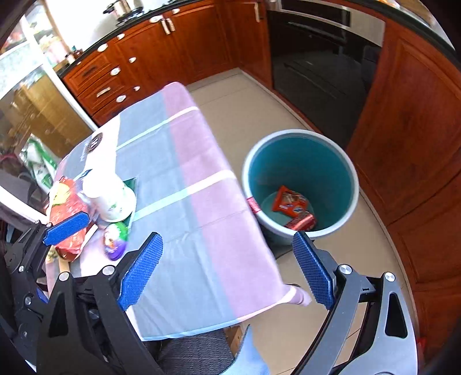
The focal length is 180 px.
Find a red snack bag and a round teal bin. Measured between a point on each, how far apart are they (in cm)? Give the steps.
Red snack bag: pixel (288, 202), depth ≈ 50.8 cm
Round teal bin: pixel (303, 160), depth ≈ 40.9 cm
Difference in the image plane ≈ 11.1 cm
Depth difference = 50.8 - 40.9 = 9.9 cm
Straight-line distance = sqrt(difference in the image plane^2 + depth difference^2) = sqrt(11.1^2 + 9.9^2) = 14.9 cm
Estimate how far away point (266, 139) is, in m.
0.354
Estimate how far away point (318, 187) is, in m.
0.434
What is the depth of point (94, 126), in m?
1.055
